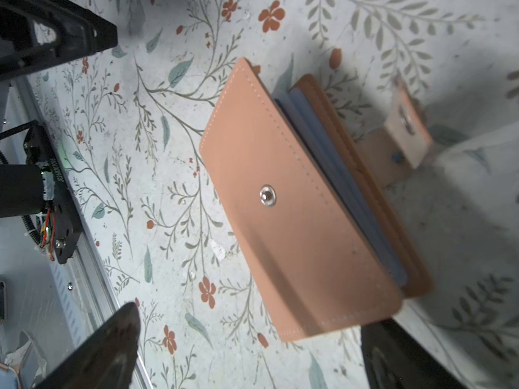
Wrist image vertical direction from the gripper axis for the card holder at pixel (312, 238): up
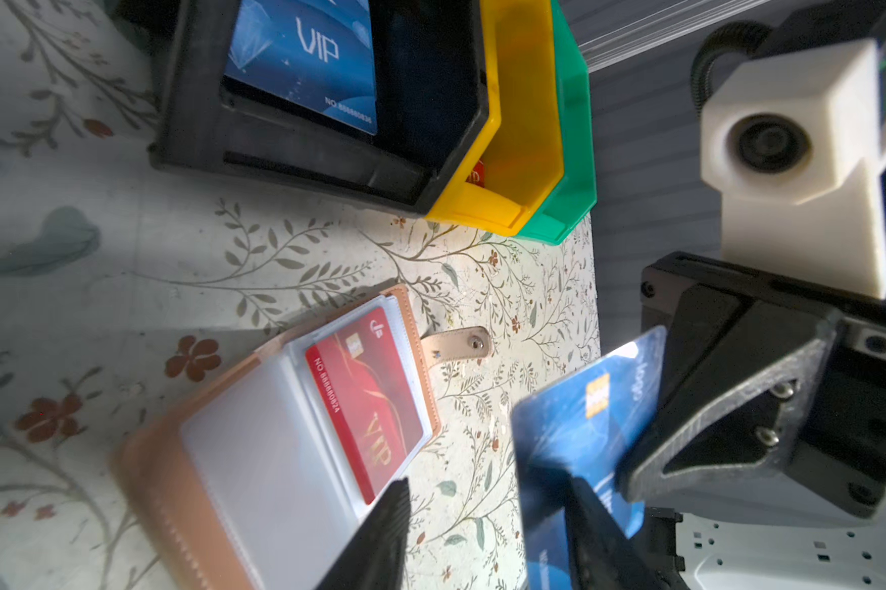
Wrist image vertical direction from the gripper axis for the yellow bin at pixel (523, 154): up
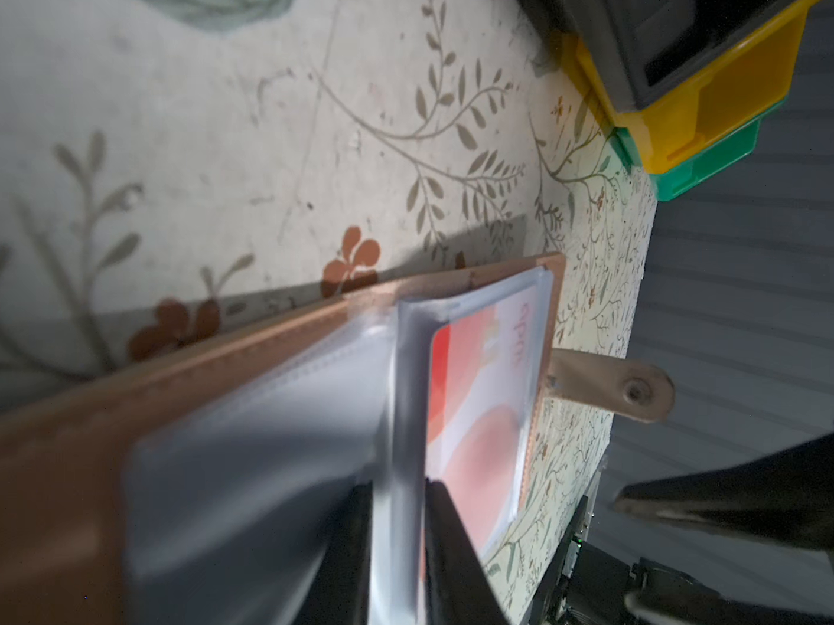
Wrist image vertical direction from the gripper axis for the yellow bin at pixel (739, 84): up
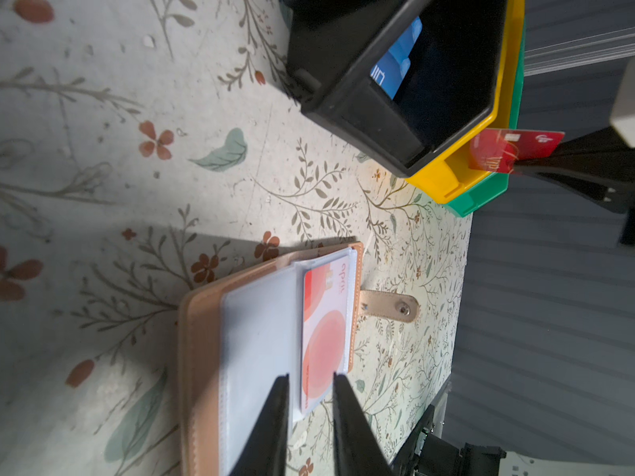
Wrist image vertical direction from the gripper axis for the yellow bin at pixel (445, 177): up
